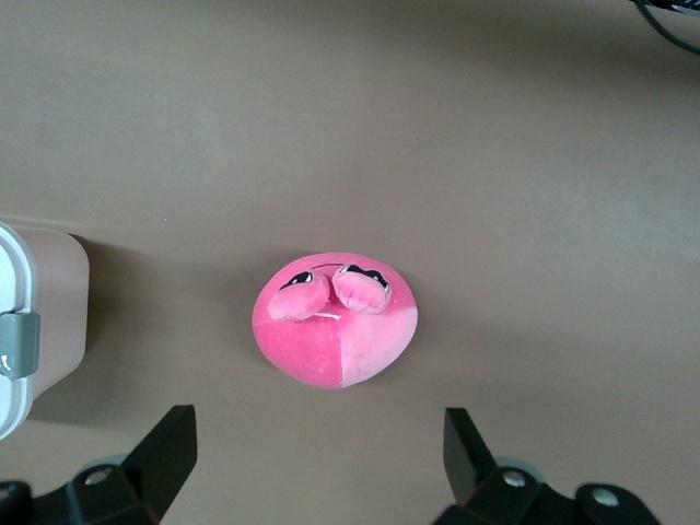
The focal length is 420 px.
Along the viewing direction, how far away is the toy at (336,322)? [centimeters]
41.5 centimeters
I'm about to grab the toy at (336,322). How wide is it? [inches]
6.7 inches
